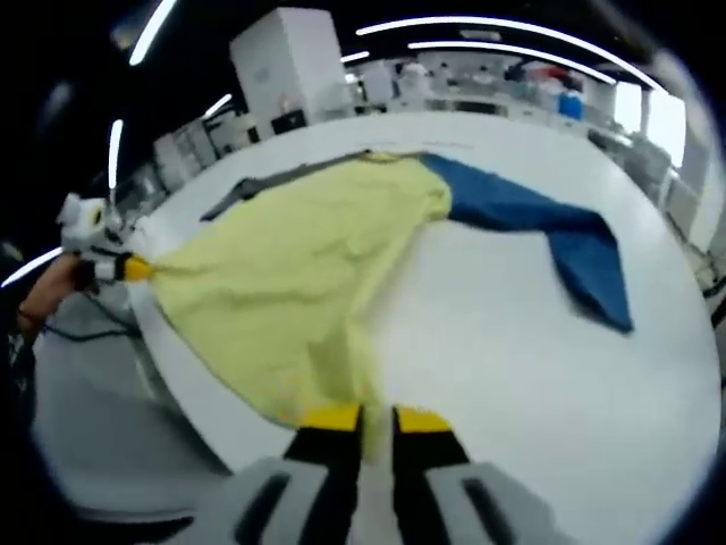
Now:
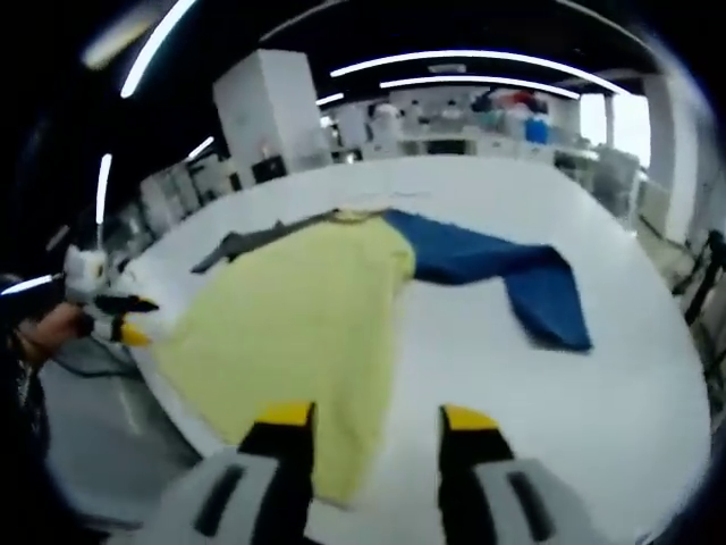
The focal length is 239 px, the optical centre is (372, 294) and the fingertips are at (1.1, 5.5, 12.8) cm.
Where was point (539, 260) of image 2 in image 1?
[584, 224]
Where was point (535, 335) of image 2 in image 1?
[576, 302]
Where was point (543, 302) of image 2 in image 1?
[587, 269]
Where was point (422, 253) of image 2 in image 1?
[459, 195]
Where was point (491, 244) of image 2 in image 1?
[534, 198]
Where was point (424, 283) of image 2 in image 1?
[459, 224]
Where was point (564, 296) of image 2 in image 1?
[609, 268]
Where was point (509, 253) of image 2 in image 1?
[554, 210]
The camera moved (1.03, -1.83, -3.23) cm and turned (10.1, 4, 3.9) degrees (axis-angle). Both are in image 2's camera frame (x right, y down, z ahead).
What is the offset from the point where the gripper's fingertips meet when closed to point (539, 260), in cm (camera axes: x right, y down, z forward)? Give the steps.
Match in image 1: (584, 224)
Lens distortion: too large to triangulate
Depth by eye ≈ 23.8 cm
Right of the camera ≈ 20.4 cm
Down from the camera ≈ -4.1 cm
Offset = (right, down, depth) - fingertips = (20.4, -4.1, 23.8) - (1.1, 5.5, 12.8) = (19.3, -9.6, 11.0) cm
Would the fingertips close on that exact spot? no
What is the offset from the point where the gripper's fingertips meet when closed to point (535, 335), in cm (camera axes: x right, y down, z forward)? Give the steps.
Match in image 1: (576, 302)
Lens distortion: too large to triangulate
Depth by eye ≈ 17.8 cm
Right of the camera ≈ 14.9 cm
Down from the camera ≈ 3.7 cm
Offset = (right, down, depth) - fingertips = (14.9, 3.7, 17.8) - (1.1, 5.5, 12.8) = (13.8, -1.8, 5.0) cm
Would the fingertips close on that exact spot? no
